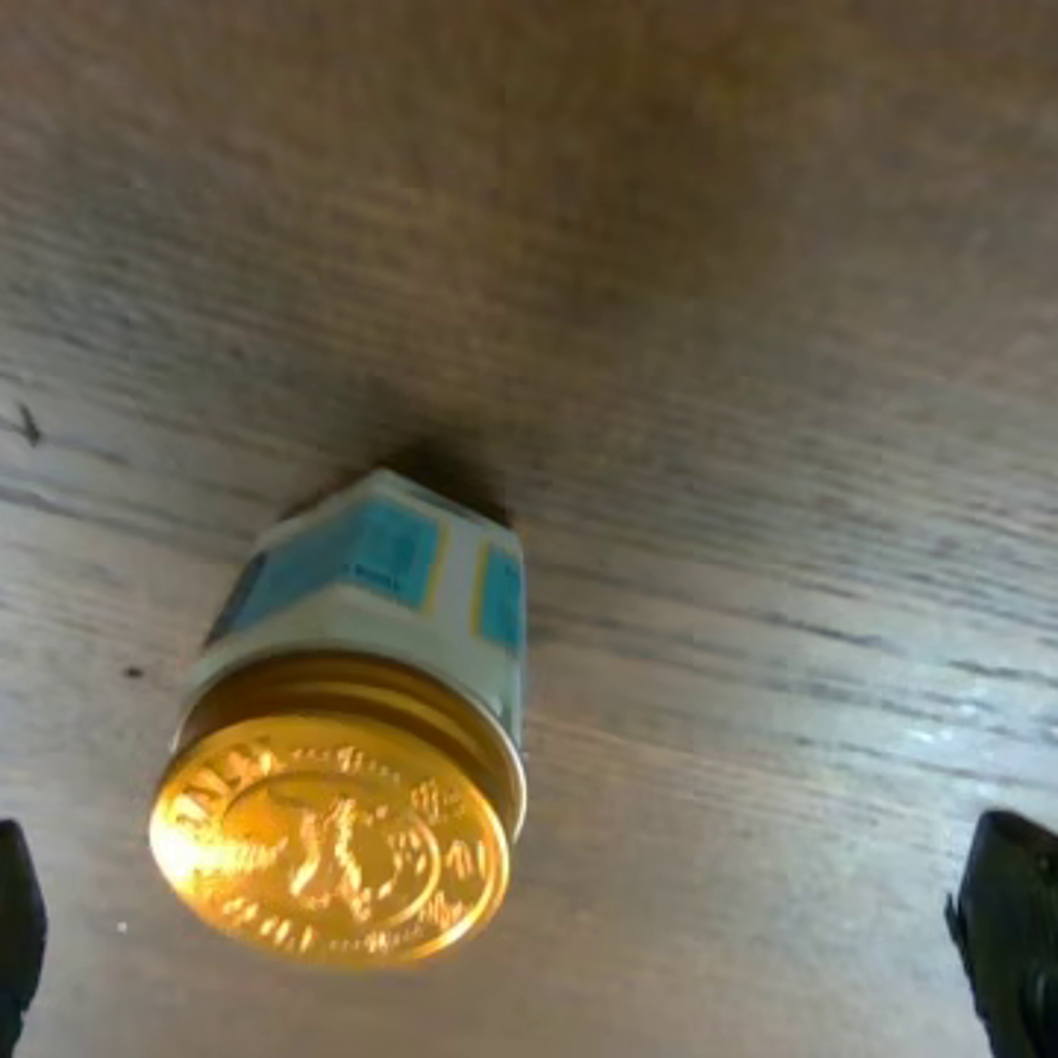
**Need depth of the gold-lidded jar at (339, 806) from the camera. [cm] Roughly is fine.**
Its depth is about 10 centimeters.

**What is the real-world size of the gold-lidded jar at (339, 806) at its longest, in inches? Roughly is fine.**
Somewhere around 2 inches.

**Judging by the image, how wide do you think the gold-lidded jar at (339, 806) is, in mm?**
The gold-lidded jar at (339, 806): about 38 millimeters.

